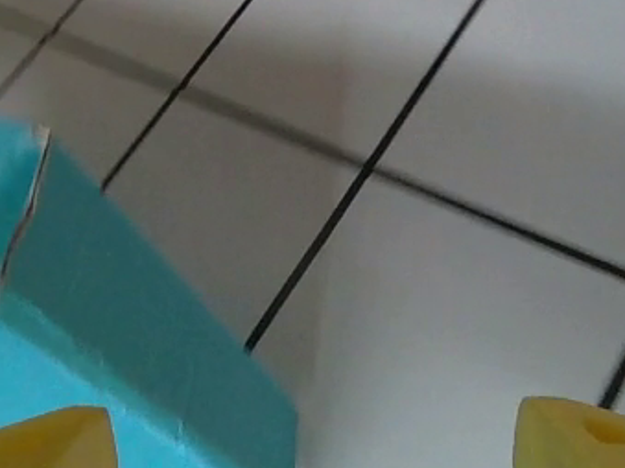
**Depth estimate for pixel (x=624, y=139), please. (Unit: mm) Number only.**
225

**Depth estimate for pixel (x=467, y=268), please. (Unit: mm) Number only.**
224

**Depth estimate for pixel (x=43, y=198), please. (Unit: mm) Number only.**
119

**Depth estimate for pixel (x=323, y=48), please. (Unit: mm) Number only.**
286

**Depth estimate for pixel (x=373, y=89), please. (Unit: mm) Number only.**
268

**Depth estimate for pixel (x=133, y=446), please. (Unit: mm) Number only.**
144

